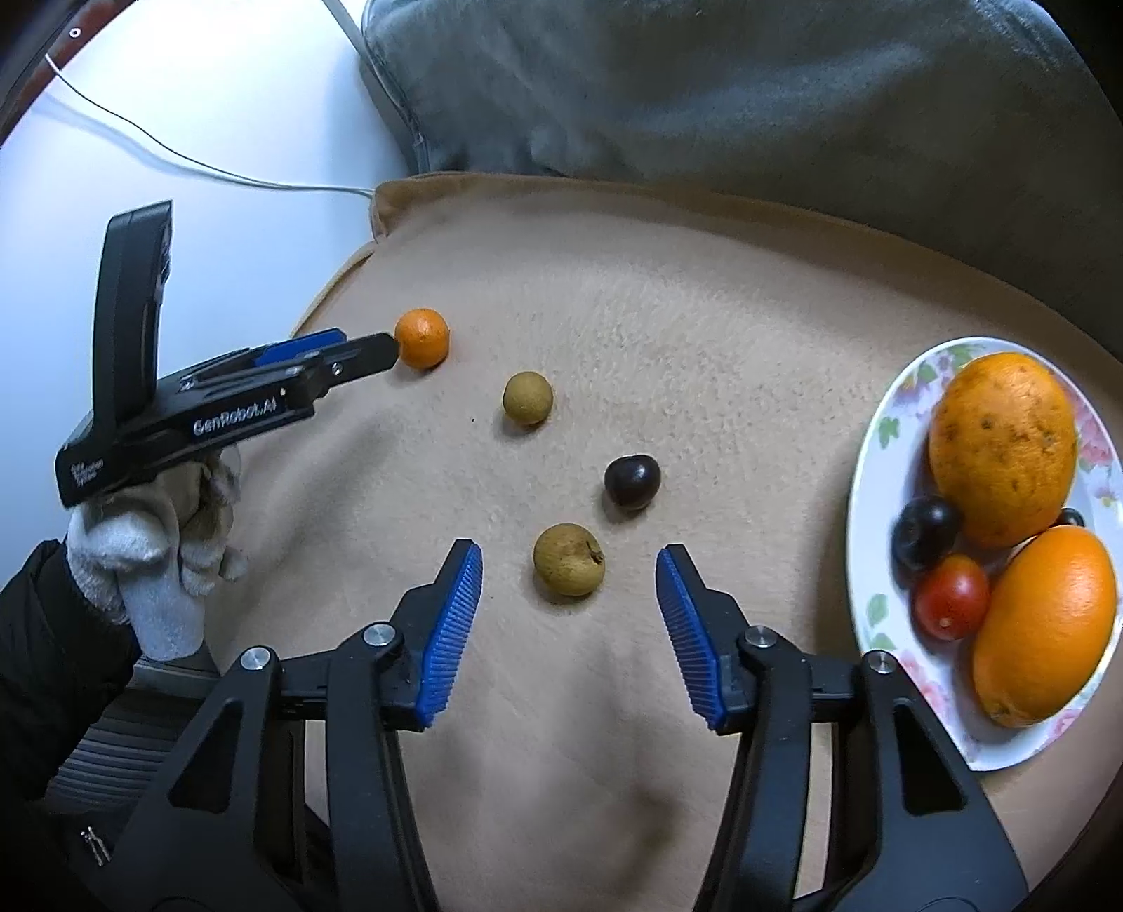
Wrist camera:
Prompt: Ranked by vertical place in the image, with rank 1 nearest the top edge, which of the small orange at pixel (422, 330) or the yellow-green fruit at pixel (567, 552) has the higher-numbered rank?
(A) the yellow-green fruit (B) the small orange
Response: (A) the yellow-green fruit

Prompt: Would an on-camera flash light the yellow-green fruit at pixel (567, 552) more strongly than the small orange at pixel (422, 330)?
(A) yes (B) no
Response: (A) yes

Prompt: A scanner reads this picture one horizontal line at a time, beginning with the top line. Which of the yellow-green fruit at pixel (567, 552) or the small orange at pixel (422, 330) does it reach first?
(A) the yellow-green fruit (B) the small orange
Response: (B) the small orange

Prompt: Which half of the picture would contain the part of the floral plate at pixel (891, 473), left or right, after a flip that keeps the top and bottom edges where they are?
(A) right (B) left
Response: (B) left

